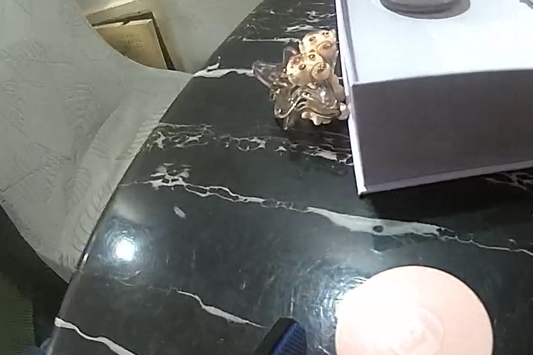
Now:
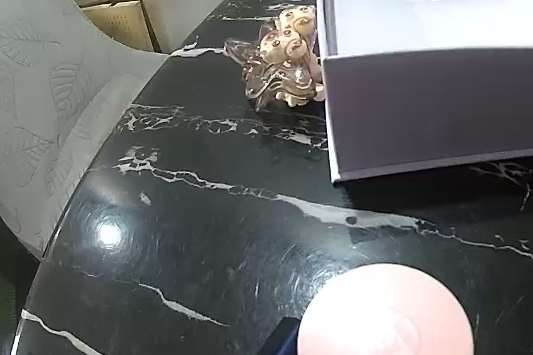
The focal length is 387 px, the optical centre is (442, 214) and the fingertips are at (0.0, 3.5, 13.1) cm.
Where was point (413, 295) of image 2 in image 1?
[437, 293]
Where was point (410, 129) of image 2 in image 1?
[430, 145]
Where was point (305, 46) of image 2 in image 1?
[329, 69]
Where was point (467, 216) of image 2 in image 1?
[484, 222]
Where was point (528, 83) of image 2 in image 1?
out of view
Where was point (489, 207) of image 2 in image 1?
[503, 213]
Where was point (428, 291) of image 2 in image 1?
[451, 289]
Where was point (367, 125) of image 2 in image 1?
[390, 144]
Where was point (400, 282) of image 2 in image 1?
[424, 282]
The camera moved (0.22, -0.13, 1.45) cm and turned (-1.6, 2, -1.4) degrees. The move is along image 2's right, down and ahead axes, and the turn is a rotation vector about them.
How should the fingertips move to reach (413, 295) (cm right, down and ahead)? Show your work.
Match in image 1: (437, 293)
Lens distortion: small
With the camera's turn undone = (437, 293) rotated by (1.6, -2, 1.4) degrees = (422, 282)
Shift in y = 282 - 295 = -13 px
Pixels from centre = 282 - 214 = 68 px
Depth = (focal length * move down - pixels from centre * move ahead) / shift = (387 * (-0.13) - 68 * 1.45) / (-13) = (-50.31 - 98.6) / (-13) = -148.91 / (-13) = 11.5 cm
Right of the camera = (x - centre x) * depth / focal length = (413 - 442) * 11.5 / 387 = -0.9 cm
Down from the camera = (y - centre y) * depth / focal length = (295 - 214) * 11.5 / 387 = 2.4 cm
From the fingertips = (right, down, depth) - fingertips = (-0.9, 2.4, 11.5) - (0.0, 3.5, 13.1) = (-0.9, -1.1, -1.6) cm
Between the fingers? maybe
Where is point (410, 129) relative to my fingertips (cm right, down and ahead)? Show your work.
Match in image 1: (430, 145)
Lens distortion: small
With the camera's turn undone = (430, 145) rotated by (1.6, -2, 1.4) degrees = (418, 133)
Shift in x = 418 - 410 = 8 px, too small to triangulate
Depth ≈ 13.9 cm
Right of the camera = (x - centre x) * depth / focal length = (410 - 442) * 13.9 / 387 = -1.1 cm
Down from the camera = (y - centre y) * depth / focal length = (129 - 214) * 13.9 / 387 = -3.1 cm
From the fingertips = (right, down, depth) - fingertips = (-1.1, -3.1, 13.9) - (0.0, 3.5, 13.1) = (-1.1, -6.6, 0.8) cm
Between the fingers? no
